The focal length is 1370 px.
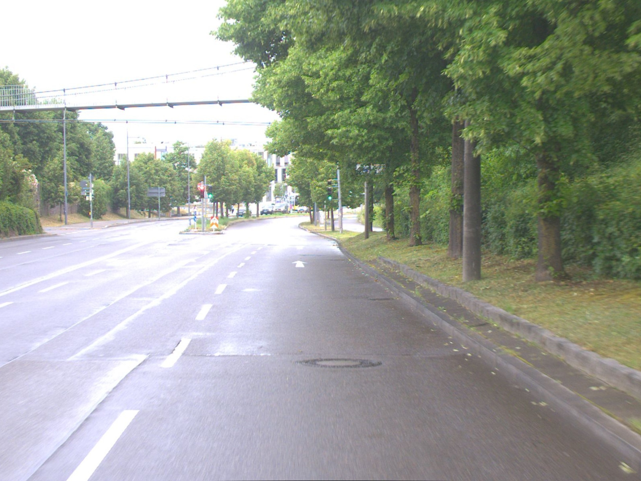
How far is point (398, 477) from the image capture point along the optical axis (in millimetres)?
7928

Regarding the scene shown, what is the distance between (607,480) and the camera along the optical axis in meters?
7.92

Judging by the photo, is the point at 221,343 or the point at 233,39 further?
the point at 233,39

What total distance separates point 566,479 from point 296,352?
23.6 ft

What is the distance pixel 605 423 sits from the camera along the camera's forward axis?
9.25 metres

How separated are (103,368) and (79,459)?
497 cm

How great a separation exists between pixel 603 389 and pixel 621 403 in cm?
84

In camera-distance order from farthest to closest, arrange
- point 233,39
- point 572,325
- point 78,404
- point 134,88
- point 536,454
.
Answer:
1. point 134,88
2. point 233,39
3. point 572,325
4. point 78,404
5. point 536,454

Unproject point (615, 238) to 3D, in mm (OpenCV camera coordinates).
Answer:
(3938, -23, 18339)

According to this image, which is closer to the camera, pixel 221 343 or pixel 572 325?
pixel 572 325

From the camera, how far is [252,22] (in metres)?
28.8

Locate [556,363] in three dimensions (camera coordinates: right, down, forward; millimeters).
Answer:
(2143, 1111, 12442)

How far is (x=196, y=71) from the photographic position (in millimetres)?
67220

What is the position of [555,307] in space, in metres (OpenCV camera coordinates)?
(2.81, 0.79, 16.40)

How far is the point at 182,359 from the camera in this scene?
14402 mm

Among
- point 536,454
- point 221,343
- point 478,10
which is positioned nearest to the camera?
point 536,454

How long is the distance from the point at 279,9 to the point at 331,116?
1810 cm

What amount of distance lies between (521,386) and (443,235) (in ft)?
93.8

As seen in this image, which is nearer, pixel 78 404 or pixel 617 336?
pixel 78 404

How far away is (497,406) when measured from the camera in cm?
1093

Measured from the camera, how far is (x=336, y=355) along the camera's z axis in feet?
48.4

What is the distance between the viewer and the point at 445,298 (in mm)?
21272

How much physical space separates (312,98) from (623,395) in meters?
29.4
